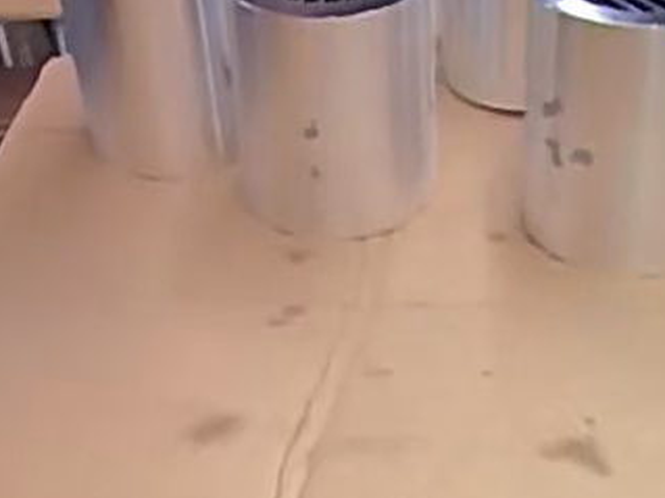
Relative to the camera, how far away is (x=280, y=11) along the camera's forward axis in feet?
1.602

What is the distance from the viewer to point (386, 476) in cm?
35.0

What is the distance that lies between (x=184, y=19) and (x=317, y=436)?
0.250 metres

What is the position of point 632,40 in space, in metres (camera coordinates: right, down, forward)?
(0.109, -0.076, 0.442)

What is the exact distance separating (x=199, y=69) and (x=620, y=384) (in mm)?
274

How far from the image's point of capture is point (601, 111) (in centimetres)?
46.2

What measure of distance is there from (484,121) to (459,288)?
0.412ft

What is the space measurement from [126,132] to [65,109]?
4.4 cm

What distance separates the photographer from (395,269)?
0.520 meters

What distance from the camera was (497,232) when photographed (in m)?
0.528

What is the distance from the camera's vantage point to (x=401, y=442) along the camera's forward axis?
14.45 inches

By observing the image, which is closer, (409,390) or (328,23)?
(409,390)

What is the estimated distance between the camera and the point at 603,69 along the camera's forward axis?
0.452m

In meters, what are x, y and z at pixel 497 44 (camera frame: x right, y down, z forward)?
(0.087, -0.109, 0.641)

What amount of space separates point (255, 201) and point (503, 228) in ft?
0.380

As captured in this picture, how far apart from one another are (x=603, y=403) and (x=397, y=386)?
6.8cm

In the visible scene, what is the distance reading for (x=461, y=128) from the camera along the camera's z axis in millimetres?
594

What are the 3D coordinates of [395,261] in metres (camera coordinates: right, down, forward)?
(0.027, 0.005, 0.525)

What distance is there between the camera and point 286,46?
0.501m
